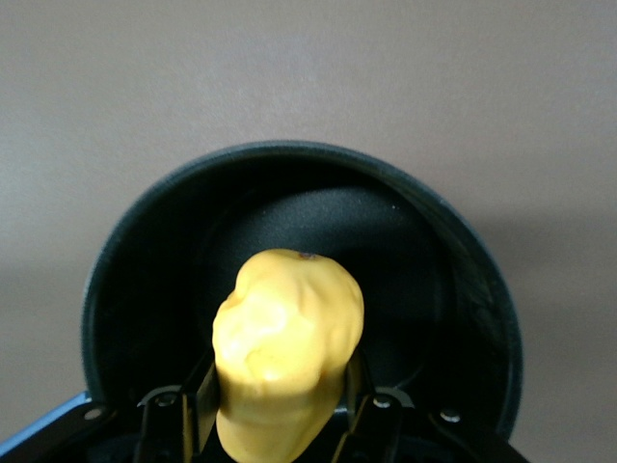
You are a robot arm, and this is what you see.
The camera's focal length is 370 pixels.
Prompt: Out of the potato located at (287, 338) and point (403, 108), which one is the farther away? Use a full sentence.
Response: Between point (403, 108) and the potato located at (287, 338), the one that lies farther from the camera is point (403, 108).

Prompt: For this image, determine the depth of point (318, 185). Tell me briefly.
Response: Along the camera's viewing axis, point (318, 185) is 20.8 centimeters out.

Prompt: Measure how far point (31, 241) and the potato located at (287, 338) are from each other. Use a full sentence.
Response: The estimated distance from the potato located at (287, 338) to point (31, 241) is 20.7 centimeters.

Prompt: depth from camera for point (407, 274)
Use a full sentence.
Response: Seen from the camera, point (407, 274) lies at a depth of 20.9 centimeters.

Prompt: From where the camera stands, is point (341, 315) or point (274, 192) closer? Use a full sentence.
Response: From the camera's viewpoint, the closer of point (341, 315) and point (274, 192) is point (341, 315).

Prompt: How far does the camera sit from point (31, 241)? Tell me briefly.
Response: The photo places point (31, 241) at a depth of 24.3 centimeters.

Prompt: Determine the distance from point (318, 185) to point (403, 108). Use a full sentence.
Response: Taking depth into account, point (318, 185) and point (403, 108) are 6.3 centimeters apart.

